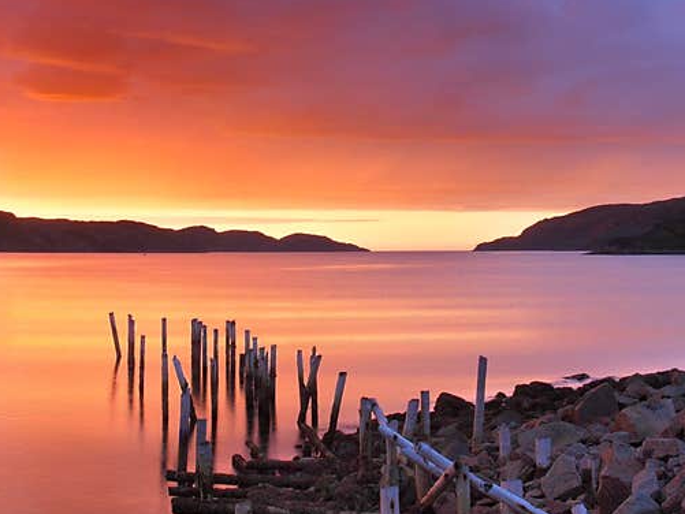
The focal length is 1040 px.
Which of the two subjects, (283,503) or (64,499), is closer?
(283,503)

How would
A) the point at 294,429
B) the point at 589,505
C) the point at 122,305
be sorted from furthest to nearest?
the point at 122,305
the point at 294,429
the point at 589,505

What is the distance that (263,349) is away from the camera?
95.5ft

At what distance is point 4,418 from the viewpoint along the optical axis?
101 feet

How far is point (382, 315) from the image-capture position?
240 feet

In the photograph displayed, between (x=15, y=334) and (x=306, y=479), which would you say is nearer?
(x=306, y=479)

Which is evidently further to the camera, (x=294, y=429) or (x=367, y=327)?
(x=367, y=327)

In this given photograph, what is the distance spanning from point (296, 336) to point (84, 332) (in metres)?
11.5

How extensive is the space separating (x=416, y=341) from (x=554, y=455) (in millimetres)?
37653

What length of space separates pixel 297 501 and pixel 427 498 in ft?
11.5

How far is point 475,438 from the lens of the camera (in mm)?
22932

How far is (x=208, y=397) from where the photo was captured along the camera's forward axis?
3419cm

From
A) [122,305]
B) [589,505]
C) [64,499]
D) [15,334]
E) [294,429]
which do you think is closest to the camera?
[589,505]

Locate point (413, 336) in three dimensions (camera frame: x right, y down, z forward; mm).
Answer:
(3895, 4363, 57334)

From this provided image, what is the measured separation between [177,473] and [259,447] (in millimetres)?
4164

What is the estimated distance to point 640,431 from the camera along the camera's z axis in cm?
1828

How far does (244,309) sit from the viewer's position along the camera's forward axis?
77389mm

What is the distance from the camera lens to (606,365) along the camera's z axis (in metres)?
45.2

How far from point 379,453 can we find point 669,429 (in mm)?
5905

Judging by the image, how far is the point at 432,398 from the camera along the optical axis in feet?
114

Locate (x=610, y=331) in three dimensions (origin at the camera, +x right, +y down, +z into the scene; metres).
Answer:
(15.72, 4.35, 61.34)

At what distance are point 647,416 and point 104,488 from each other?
10994mm

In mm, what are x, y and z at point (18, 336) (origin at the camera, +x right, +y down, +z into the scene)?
(-16983, 4174, 54945)
